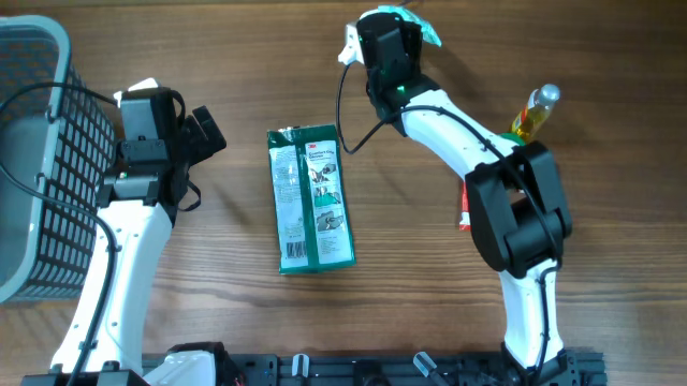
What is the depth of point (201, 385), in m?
0.640
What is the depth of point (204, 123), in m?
0.714
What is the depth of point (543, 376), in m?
0.679
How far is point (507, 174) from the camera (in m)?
0.547
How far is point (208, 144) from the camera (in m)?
0.725
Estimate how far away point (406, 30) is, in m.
0.782
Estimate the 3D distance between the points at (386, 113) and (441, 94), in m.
0.081
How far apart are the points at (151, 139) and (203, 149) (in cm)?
14.2
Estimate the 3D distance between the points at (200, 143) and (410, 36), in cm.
37.1
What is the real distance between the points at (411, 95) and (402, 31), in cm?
17.3
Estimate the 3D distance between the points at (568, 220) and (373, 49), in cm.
35.1
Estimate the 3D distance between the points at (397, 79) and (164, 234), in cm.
39.2
